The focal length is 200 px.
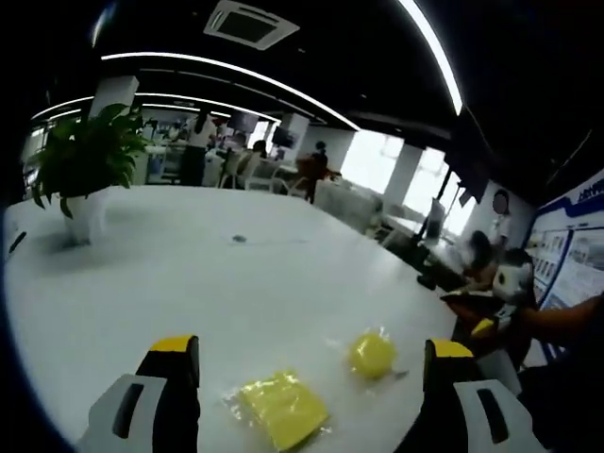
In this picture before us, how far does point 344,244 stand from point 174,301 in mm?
657

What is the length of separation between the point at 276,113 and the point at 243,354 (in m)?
7.109

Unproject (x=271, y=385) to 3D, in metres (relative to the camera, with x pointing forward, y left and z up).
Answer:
(0.182, 0.046, -0.157)

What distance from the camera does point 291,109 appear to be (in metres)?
5.097

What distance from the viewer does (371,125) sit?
14.721 feet

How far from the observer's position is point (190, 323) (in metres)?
0.252

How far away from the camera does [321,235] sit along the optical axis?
812 millimetres

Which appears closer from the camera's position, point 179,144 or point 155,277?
point 155,277

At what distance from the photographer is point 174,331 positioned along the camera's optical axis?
22.3 centimetres

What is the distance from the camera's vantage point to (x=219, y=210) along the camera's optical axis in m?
0.685

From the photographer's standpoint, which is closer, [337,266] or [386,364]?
[386,364]

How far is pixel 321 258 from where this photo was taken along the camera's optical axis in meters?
0.621

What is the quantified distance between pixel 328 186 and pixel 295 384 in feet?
4.021

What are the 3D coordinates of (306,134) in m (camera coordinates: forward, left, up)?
(6.001, 0.197, 3.756)

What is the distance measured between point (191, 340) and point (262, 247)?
0.477 m

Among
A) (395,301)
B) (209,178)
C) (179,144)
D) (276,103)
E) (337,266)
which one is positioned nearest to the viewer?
(395,301)

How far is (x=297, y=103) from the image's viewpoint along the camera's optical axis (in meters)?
4.568

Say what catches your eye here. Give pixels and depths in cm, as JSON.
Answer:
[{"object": "squarer block", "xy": [281, 408], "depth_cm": 16.0}]
